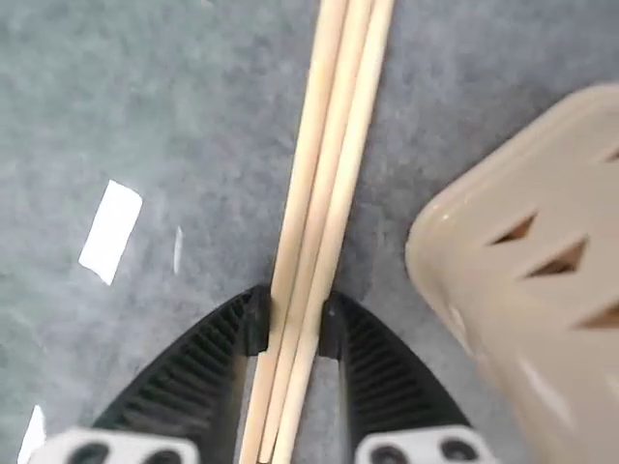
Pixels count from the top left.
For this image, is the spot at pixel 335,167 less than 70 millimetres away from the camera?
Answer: no
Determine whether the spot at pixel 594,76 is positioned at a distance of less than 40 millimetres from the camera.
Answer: no
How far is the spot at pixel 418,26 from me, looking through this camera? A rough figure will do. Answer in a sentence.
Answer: Along the camera's viewing axis, the spot at pixel 418,26 is 99 millimetres out.
